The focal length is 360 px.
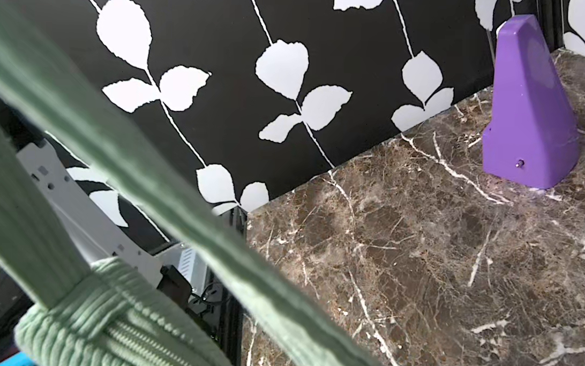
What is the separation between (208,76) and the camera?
685 mm

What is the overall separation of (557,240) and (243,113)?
560 millimetres

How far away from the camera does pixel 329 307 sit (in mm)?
491

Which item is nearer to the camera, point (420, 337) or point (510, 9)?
point (420, 337)

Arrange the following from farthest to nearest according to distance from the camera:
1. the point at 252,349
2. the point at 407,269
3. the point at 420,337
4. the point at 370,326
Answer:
the point at 252,349 > the point at 407,269 > the point at 370,326 > the point at 420,337

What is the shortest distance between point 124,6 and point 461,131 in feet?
1.92

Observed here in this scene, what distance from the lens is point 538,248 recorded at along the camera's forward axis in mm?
384

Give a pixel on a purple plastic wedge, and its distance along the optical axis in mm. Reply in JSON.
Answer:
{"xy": [528, 113], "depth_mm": 397}

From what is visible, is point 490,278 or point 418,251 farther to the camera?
point 418,251

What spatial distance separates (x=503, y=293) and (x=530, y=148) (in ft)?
0.59

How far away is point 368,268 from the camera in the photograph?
0.50 metres

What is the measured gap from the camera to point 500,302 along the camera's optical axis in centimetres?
36.6

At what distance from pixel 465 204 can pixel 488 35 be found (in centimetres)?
36.7

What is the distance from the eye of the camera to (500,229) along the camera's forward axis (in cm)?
43.0

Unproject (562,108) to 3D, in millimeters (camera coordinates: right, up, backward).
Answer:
(339, 88, -403)

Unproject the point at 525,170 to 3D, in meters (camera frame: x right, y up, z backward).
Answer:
(0.315, 0.016, -0.438)

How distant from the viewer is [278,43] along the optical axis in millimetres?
659

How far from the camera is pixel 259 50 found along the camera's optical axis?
664 millimetres
